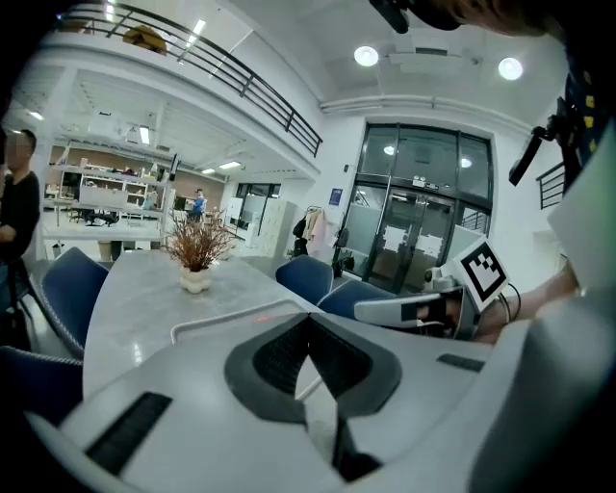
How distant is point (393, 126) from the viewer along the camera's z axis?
3.074m

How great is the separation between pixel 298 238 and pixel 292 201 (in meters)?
1.385

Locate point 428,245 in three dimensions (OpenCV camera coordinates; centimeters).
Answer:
(271.3, 3.1, 268.6)

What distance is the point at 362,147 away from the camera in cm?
348.9

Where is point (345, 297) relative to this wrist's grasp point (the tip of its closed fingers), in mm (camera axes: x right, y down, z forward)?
(186, 217, 589)

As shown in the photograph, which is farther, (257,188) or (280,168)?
(257,188)

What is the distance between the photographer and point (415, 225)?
285.8 cm

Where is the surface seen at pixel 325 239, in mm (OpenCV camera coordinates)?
(471, -109, 3553)

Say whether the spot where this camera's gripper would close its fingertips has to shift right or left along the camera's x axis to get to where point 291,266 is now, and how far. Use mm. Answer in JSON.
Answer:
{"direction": "left", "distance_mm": 115}

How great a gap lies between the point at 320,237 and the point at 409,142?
3479mm

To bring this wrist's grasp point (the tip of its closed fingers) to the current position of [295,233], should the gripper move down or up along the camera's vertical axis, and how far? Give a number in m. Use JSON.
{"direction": "up", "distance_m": 0.308}

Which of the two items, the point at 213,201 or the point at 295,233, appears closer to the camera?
the point at 295,233

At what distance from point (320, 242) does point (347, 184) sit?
5.330 feet

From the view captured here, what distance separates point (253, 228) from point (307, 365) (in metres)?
4.832

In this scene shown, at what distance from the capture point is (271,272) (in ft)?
10.059

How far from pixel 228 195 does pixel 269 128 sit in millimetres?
4512

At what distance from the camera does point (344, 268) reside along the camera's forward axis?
149.11 inches

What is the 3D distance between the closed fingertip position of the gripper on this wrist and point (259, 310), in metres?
0.376

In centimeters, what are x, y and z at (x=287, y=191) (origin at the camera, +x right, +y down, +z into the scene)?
(-62.4, -170.2, 453.4)

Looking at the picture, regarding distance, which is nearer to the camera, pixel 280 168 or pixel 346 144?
pixel 346 144

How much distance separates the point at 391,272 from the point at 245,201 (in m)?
5.847

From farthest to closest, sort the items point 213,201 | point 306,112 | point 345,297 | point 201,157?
point 213,201 > point 201,157 > point 306,112 > point 345,297

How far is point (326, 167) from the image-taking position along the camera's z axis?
3.797 meters

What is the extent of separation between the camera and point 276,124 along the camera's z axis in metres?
2.359

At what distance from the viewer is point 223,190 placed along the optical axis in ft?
19.156

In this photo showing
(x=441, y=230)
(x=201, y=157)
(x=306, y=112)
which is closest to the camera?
(x=441, y=230)

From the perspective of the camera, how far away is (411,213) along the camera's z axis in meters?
2.906
